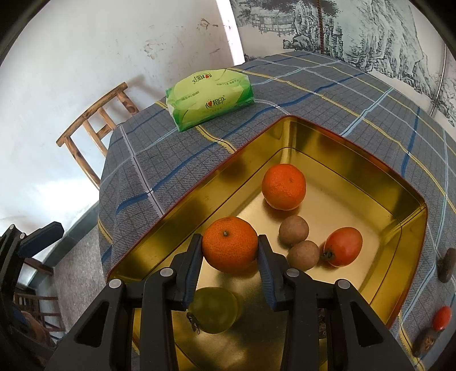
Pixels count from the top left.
Please check if the orange seen at (230, 240)'s width goes beyond 50 mm. Answer yes or no. Answer: No.
depth of the red fruit seen at (344, 244)
(Unit: mm) Answer: Approximately 105 mm.
